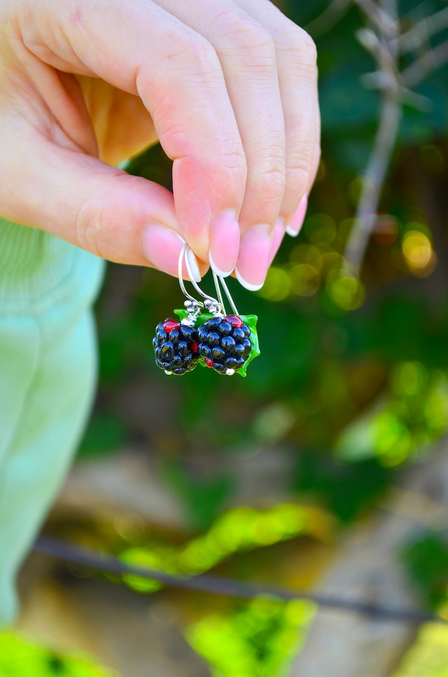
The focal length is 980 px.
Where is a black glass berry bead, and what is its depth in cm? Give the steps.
Location: (224, 343)
Opposite edges: (219, 317), (231, 374)
Size in the image = √((231 - 219)² + (374 - 317)²) = 58 px
Physical size ≈ 1.4 cm
Depth = focal length · physical size / size in the image = 980 · 1.4 / 58 = 23.7 cm
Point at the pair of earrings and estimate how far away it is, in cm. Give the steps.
Location: (205, 332)
Opposite edges: (178, 263), (243, 376)
Size in the image = √((243 - 178)² + (376 - 263)²) = 130 px
Physical size ≈ 3.2 cm
Depth = focal length · physical size / size in the image = 980 · 3.2 / 130 = 24.1 cm
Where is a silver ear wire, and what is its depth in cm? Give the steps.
Location: (190, 300)
Opposite edges: (183, 245), (193, 325)
Size in the image = √((193 - 183)² + (325 - 245)²) = 81 px
Physical size ≈ 2.0 cm
Depth = focal length · physical size / size in the image = 980 · 2.0 / 81 = 24.2 cm
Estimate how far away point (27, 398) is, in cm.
30.0
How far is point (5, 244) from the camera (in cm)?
26.0
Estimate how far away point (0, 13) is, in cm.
21.9
